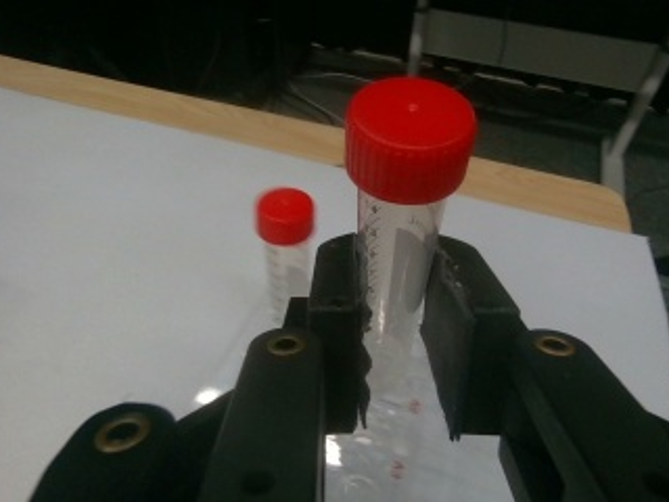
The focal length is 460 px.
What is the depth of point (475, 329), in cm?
7.2
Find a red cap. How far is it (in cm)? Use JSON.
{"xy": [408, 116], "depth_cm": 5.9}
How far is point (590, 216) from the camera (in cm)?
39.3
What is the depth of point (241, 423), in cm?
5.5
